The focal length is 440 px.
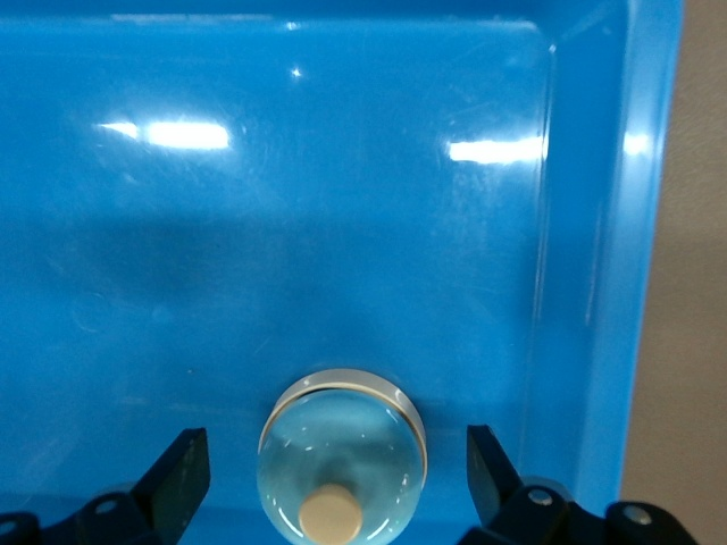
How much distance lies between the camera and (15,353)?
0.180 metres

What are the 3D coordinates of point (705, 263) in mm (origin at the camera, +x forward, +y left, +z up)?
(157, -122, 4)

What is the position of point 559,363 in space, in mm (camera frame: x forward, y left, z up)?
(149, -66, -31)

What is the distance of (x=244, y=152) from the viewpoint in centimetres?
15.8

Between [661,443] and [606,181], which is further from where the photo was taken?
[661,443]

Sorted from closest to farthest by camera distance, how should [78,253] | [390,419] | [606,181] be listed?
[606,181] < [390,419] < [78,253]

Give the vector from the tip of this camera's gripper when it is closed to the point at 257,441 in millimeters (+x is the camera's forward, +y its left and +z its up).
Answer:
(15, 34, -8)

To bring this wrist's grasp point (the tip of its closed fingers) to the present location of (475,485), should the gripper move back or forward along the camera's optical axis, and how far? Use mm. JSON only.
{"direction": "back", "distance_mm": 28}

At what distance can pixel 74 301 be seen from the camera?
0.174 metres

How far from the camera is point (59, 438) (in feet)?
0.607

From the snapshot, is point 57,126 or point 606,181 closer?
point 606,181

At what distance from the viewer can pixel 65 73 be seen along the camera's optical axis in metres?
0.158

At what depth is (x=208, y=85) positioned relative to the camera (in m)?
0.156

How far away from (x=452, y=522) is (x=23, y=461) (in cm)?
18.5

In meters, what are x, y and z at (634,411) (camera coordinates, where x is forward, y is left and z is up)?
(0.167, -0.103, -0.053)

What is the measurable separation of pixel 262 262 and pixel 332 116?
0.059 meters

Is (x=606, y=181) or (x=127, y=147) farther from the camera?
(x=127, y=147)

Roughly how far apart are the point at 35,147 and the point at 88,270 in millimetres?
50

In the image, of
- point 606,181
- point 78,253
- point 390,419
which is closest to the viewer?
point 606,181

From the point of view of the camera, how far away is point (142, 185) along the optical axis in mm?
163

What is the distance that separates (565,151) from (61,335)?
20.2 cm

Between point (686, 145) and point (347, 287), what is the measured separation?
12.9cm

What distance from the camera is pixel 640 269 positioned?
13.0 centimetres

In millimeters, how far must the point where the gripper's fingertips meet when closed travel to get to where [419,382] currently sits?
37

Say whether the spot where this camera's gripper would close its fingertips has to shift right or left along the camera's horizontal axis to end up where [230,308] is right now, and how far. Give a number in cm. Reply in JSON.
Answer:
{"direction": "left", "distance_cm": 4.2}

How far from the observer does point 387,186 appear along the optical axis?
15.7 cm

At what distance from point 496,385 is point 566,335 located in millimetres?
35
